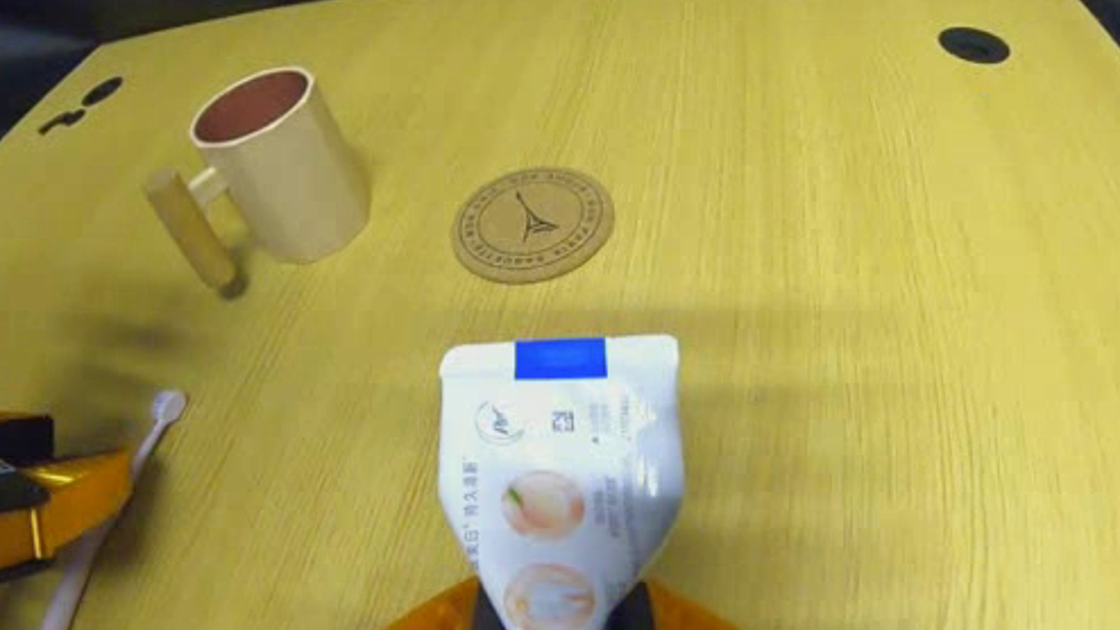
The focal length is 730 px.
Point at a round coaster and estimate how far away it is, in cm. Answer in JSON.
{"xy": [527, 230], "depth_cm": 39.2}
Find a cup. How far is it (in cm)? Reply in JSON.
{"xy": [266, 134], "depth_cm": 34.7}
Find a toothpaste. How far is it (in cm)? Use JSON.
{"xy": [558, 490], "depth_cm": 12.6}
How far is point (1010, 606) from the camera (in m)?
0.206
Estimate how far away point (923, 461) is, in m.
0.257
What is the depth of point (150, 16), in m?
0.700
